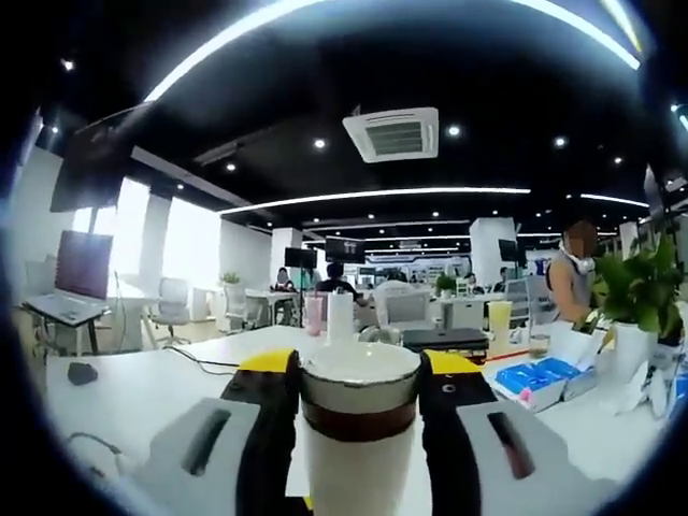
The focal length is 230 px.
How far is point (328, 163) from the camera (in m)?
3.461
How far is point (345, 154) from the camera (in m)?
3.201
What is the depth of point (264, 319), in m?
3.350
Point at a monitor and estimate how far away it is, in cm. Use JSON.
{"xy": [340, 249], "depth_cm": 309.3}
